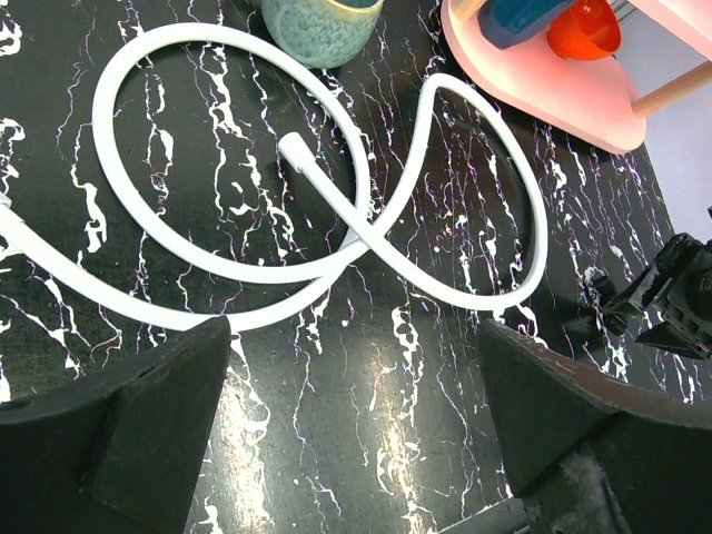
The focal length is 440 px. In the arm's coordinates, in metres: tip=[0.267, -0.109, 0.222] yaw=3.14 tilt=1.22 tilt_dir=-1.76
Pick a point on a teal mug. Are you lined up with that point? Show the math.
Teal mug: at (323, 33)
Spot straight below the gripper: (226, 370)
Error right in the image ≈ 0.042 m
Error up in the image ≈ 0.286 m
Image right, in the arm's axes = (cos(yaw), sin(yaw)) = (cos(3.14), sin(3.14)) = (-1.000, 0.002)
Image up, in the arm's axes = (-sin(yaw), cos(yaw)) = (-0.002, -1.000)
Move = error right × image right + error up × image up = 0.042 × (-1.000, 0.002) + 0.286 × (-0.002, -1.000) = (-0.043, -0.286) m
Goal = tip + move = (0.267, -0.109) + (-0.043, -0.286) = (0.224, -0.395) m
Distance to move = √((-0.043)² + (-0.286)²) = 0.289 m
Lined up (within 0.02 m)? 0.289 ≥ 0.02, so no
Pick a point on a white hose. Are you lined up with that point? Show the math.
White hose: at (364, 236)
Spot straight below the gripper: (226, 370)
Error right in the image ≈ 0.091 m
Error up in the image ≈ 0.109 m
Image right, in the arm's axes = (cos(yaw), sin(yaw)) = (cos(3.14), sin(3.14)) = (-1.000, 0.002)
Image up, in the arm's axes = (-sin(yaw), cos(yaw)) = (-0.002, -1.000)
Move = error right × image right + error up × image up = 0.091 × (-1.000, 0.002) + 0.109 × (-0.002, -1.000) = (-0.091, -0.109) m
Goal = tip + move = (0.267, -0.109) + (-0.091, -0.109) = (0.176, -0.218) m
Distance to move = √((-0.091)² + (-0.109)²) = 0.142 m
Lined up (within 0.02 m)? 0.142 ≥ 0.02, so no
